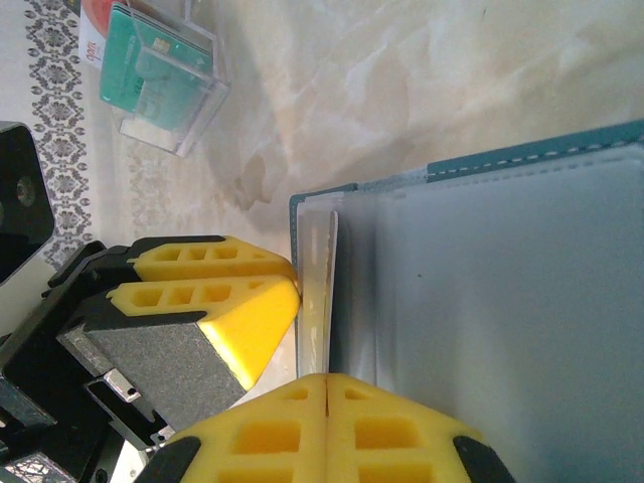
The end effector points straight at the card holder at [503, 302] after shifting 42 millimetres to the right and 21 millimetres up.
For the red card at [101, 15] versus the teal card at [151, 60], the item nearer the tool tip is the teal card.
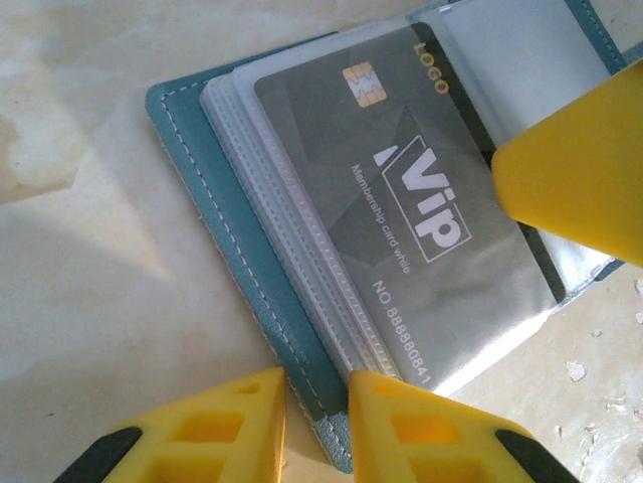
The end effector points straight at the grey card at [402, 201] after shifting 21 millimetres to the right and 38 millimetres up.
